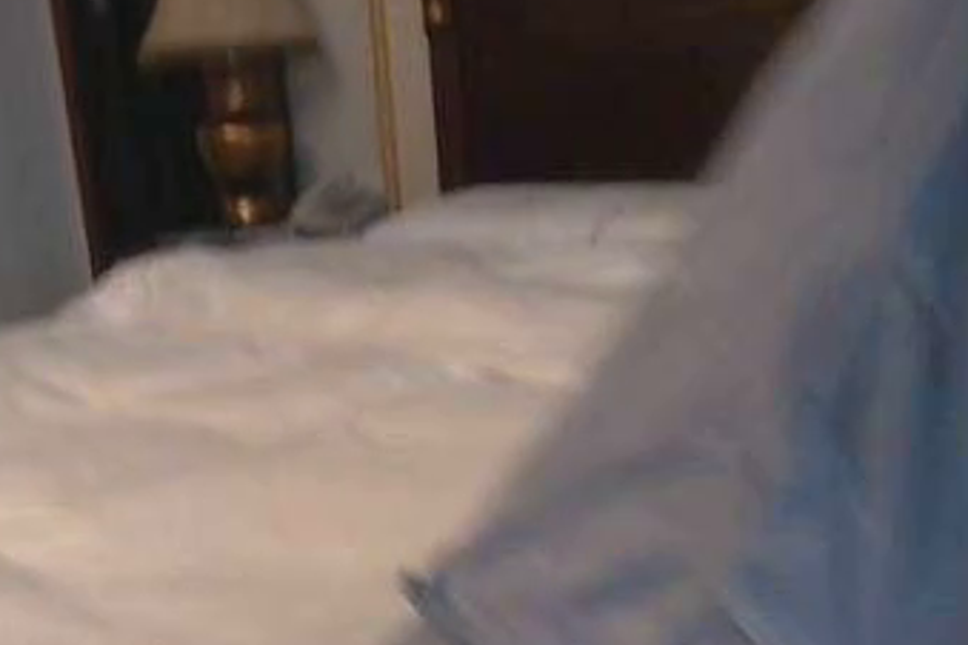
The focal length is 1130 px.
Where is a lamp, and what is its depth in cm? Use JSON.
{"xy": [227, 12], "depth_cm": 253.1}
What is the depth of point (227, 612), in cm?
67.3
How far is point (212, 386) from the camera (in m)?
1.167
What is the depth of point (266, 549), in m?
0.751
